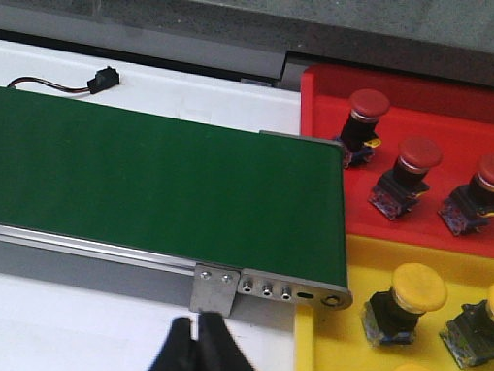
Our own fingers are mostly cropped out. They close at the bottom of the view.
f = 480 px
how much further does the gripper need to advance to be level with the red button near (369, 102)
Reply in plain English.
Measured along the approach axis, the fingertips are short of the red button near (369, 102) by 37.5 centimetres.
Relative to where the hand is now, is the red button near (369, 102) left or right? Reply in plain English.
To center on the red button near (369, 102), the arm must translate right.
